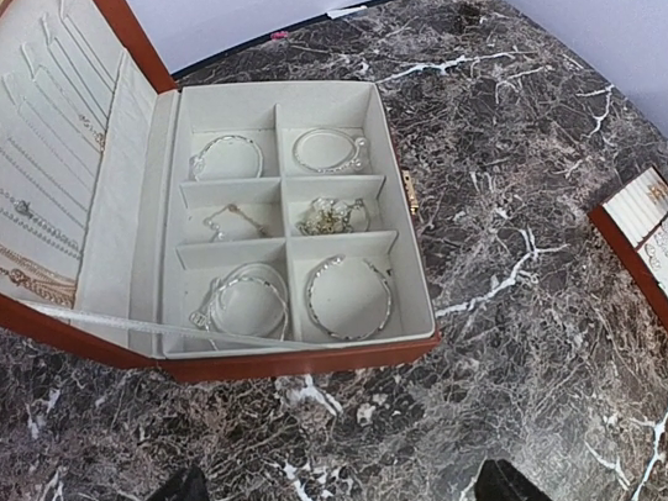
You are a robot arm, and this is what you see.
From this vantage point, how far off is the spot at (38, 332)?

Around 6 in.

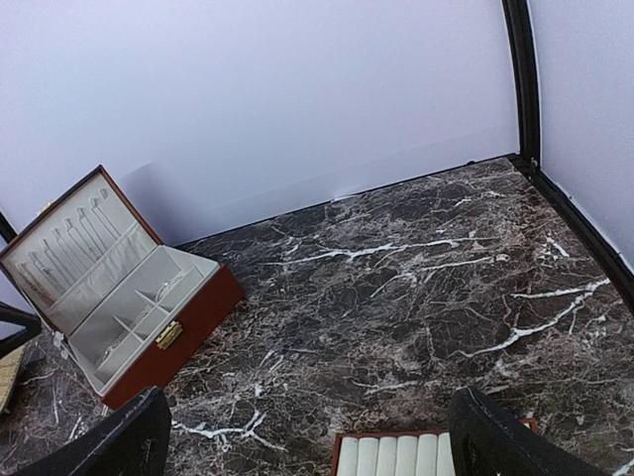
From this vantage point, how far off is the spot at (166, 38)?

Around 17 in.

